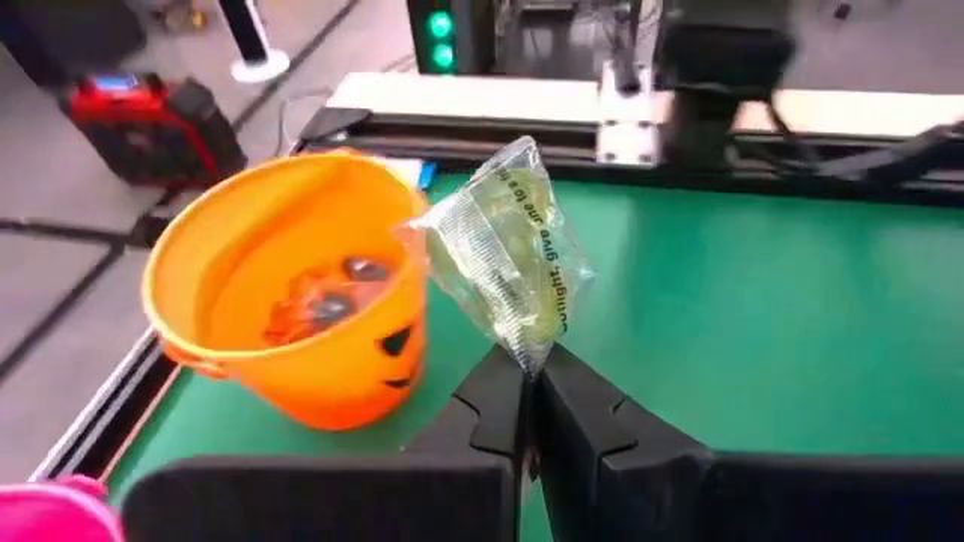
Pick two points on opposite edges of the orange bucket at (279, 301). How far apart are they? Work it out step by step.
Actual size ≈ 13.5 cm
Edge pixels: (142, 286), (425, 291)
Size in pixels = √((425 − 142)² + (291 − 286)²) = 283 px
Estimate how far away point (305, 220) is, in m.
0.319
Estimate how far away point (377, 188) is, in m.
0.295
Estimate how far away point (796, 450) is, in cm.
27.1
